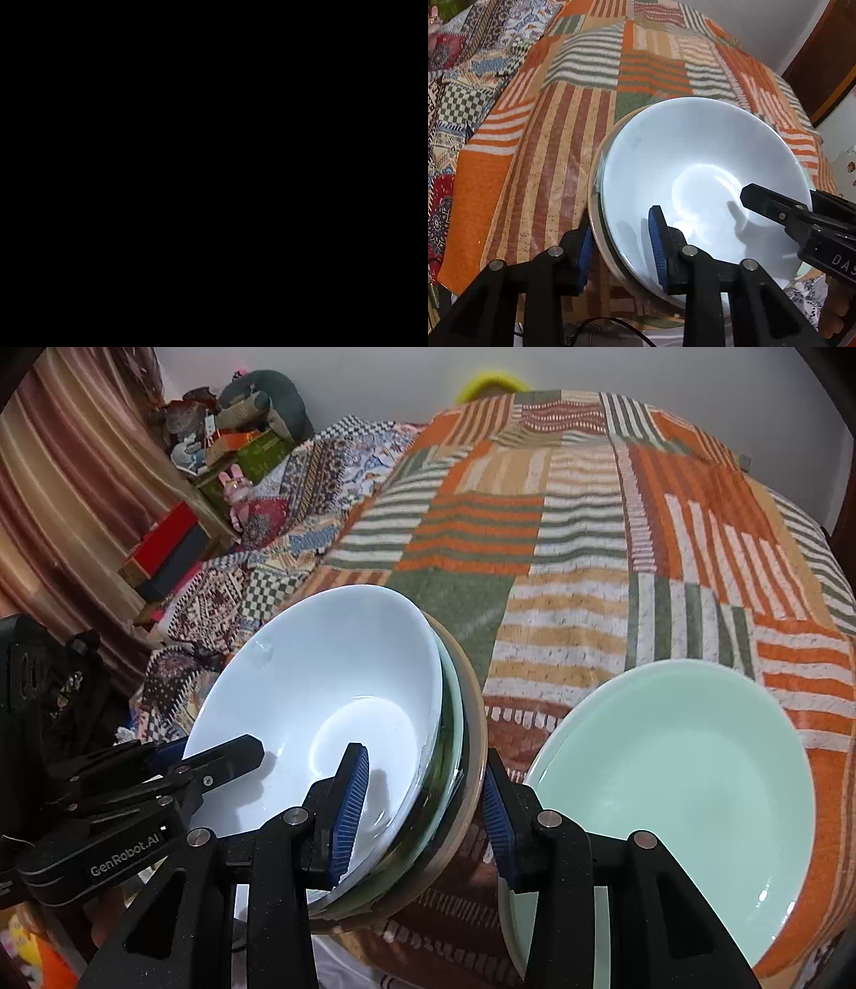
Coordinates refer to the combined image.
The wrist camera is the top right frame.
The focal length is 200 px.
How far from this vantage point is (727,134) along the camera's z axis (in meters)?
0.156

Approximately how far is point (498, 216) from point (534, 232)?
4.9cm

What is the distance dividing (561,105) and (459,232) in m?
0.192

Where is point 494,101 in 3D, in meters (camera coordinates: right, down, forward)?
(-0.283, -0.136, 0.301)

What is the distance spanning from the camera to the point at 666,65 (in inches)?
12.25

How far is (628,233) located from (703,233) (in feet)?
0.214

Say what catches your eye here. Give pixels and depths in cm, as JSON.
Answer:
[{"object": "patchwork cloth", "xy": [564, 151], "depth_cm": 19.2}]

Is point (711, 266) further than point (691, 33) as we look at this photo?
No

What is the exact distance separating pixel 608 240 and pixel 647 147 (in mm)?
68

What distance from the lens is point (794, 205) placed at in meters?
0.103

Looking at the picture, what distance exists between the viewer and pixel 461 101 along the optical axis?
0.304m

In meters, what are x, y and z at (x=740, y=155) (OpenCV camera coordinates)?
(0.084, -0.014, 0.159)

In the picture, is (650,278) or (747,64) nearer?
(650,278)

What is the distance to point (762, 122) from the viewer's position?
0.141 meters

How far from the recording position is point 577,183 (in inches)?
7.27

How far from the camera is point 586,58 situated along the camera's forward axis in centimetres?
27.0

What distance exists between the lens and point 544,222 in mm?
156

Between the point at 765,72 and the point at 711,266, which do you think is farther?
the point at 765,72
